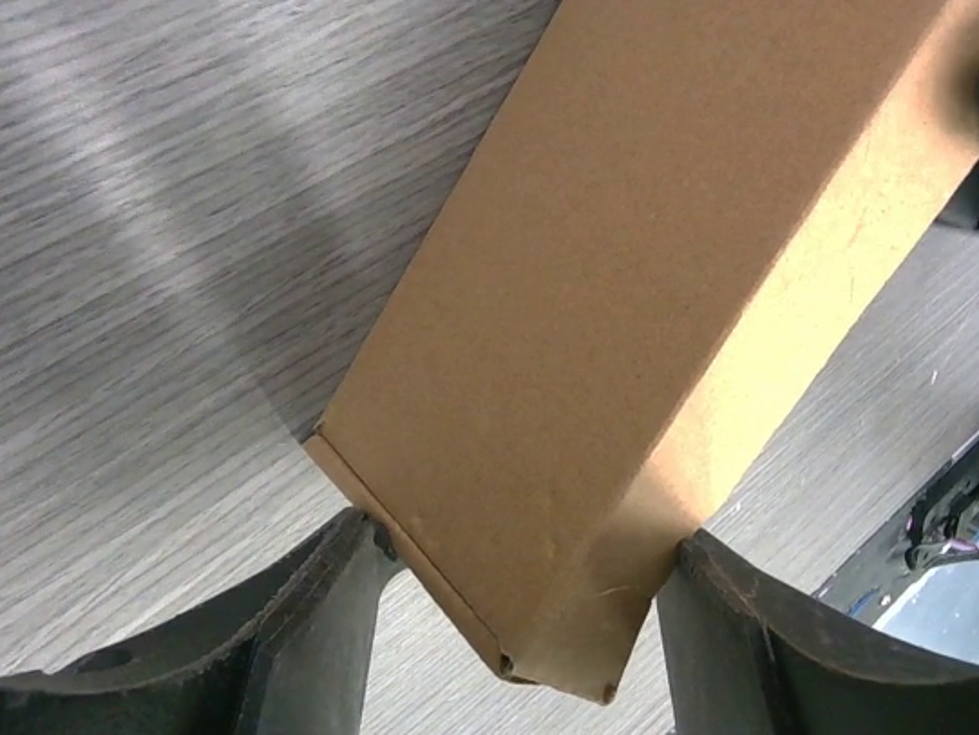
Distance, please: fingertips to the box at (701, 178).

about 7.5 cm

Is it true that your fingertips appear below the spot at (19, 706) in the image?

no

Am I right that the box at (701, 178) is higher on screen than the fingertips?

yes

